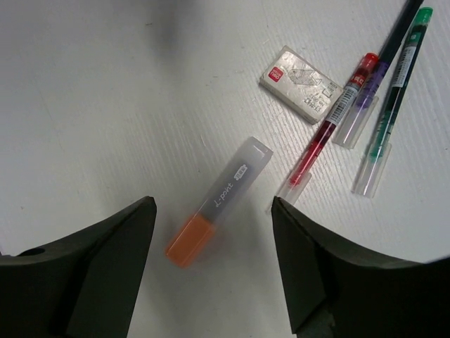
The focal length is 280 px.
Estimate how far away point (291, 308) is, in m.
0.111
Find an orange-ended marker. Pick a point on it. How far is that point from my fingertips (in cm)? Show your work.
Where the fingertips would meet: at (213, 203), depth ≈ 14.9 cm
Orange-ended marker: at (219, 200), depth ≈ 21.1 cm
Ahead = object depth - fingertip depth = 21.1 - 14.9 = 6.2 cm
Right of the fingertips ≈ 0.2 cm
Down from the fingertips ≈ 0.4 cm
Distance = √(ahead² + right² + down²) = √(6.2² + 0.2² + 0.4²) = 6.2 cm
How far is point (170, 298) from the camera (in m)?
0.233
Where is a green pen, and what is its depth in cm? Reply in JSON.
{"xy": [391, 87], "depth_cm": 20.2}
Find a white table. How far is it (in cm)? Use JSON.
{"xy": [84, 91], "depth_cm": 23.1}
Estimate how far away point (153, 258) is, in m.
0.232
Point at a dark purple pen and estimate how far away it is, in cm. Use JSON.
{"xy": [384, 59], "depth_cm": 20.2}
